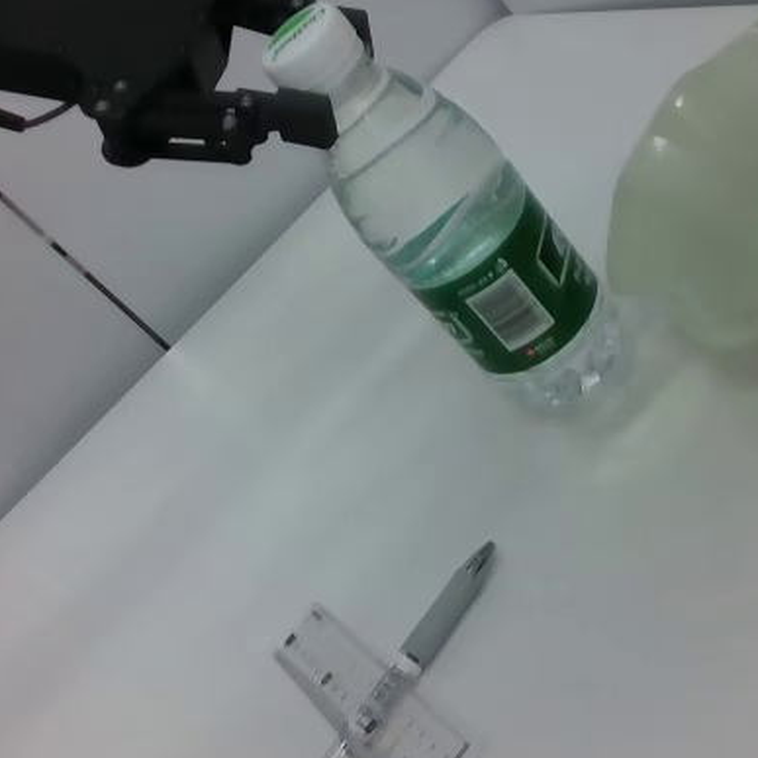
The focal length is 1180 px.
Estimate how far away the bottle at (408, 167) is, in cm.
45.7
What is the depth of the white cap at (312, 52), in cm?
39.8
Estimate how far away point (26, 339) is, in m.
0.82
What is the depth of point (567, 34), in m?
0.79
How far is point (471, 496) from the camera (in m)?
0.51
